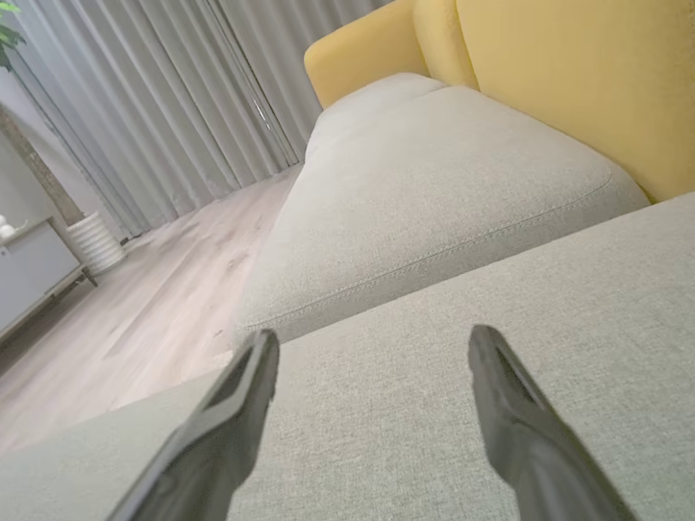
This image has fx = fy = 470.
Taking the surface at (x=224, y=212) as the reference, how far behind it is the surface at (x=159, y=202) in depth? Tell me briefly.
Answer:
0.68 m, approximately.
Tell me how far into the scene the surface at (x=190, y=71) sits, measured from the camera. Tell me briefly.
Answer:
About 3.52 m from the camera.
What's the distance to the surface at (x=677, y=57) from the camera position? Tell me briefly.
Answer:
Depth: 0.45 m.
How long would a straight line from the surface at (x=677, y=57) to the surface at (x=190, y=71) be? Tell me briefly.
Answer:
approx 3.57 m
